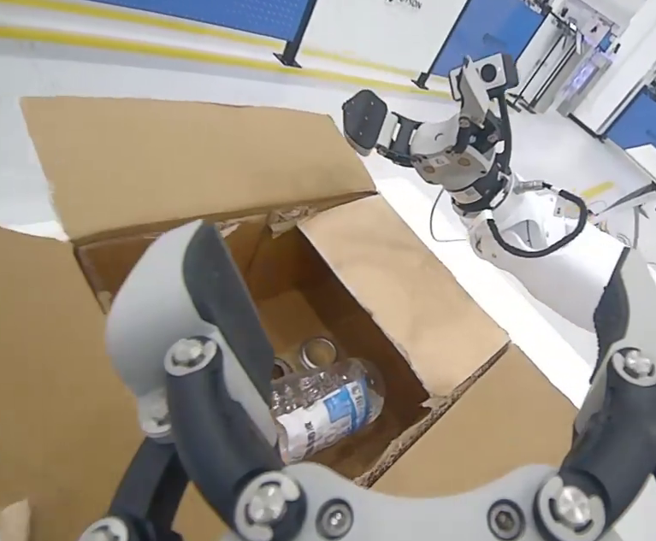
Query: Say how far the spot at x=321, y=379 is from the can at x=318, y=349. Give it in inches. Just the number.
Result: 2.9
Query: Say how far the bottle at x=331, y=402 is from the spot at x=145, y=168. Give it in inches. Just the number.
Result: 10.4
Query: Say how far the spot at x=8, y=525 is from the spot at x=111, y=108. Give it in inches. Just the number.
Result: 11.9
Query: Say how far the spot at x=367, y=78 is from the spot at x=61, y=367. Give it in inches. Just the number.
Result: 125.6
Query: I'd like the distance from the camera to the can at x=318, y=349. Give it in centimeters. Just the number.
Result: 50.8
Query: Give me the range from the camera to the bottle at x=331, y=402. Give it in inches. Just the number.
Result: 16.3
